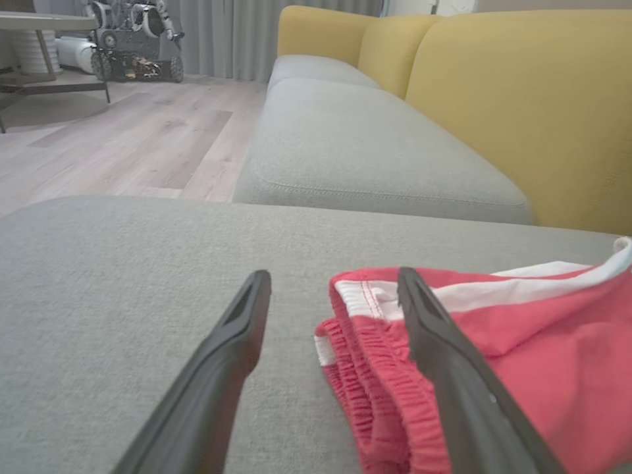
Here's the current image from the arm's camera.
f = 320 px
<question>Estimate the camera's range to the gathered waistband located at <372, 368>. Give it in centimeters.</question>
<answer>13.9 cm</answer>
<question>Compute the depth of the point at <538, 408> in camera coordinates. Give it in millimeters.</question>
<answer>150 mm</answer>
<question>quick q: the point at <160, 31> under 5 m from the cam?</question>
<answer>Yes</answer>
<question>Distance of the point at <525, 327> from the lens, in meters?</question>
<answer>0.194 m</answer>
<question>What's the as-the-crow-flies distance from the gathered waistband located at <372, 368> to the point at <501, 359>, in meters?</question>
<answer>0.099 m</answer>
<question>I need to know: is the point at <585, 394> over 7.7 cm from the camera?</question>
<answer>Yes</answer>
